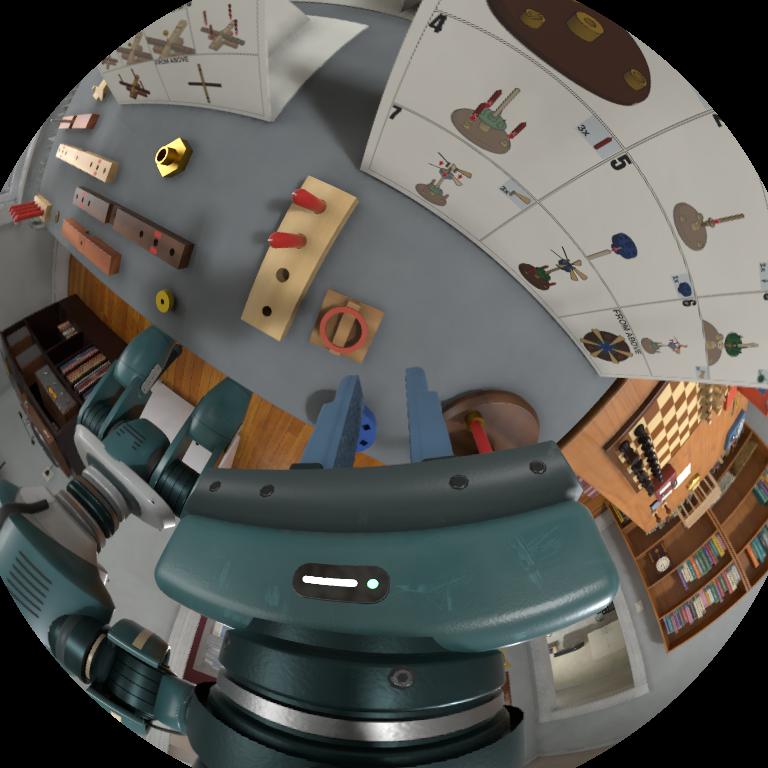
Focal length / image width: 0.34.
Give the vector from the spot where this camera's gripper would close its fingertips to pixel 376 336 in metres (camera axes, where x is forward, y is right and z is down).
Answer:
(0.140, -0.009, -0.055)

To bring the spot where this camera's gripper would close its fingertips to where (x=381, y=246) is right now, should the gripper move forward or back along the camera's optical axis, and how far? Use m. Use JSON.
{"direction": "forward", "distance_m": 0.090}

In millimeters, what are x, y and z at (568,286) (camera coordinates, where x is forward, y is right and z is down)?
(202, 186, -98)

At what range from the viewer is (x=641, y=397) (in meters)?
0.317

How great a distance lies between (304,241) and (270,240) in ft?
0.209

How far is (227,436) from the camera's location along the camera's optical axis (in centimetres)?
46.6

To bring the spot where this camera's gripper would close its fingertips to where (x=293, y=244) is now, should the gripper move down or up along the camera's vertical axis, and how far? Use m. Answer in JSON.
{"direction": "up", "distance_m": 0.124}

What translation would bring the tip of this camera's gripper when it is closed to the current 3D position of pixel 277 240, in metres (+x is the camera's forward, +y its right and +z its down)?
(0.015, -0.083, -0.113)

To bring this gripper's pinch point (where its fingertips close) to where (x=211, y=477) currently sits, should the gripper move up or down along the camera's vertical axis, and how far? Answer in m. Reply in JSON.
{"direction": "down", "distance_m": 0.030}

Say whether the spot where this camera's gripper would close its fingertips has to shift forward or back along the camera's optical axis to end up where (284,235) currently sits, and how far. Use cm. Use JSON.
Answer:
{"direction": "forward", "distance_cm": 2.1}

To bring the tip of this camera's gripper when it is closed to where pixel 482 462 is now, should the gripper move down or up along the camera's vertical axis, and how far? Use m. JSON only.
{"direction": "down", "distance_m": 0.019}

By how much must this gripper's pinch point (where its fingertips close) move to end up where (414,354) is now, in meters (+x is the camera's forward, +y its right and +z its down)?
(0.149, 0.036, -0.036)

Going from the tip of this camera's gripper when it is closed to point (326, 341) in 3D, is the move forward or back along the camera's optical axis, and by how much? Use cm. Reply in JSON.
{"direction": "forward", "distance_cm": 12.8}

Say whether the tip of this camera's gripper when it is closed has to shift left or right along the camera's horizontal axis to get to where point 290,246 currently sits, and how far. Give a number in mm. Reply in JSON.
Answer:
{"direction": "left", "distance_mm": 82}

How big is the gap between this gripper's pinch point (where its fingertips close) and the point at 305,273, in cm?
16.3

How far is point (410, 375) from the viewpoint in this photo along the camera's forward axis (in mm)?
137

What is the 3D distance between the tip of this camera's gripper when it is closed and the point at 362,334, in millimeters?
136

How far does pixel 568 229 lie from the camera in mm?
144
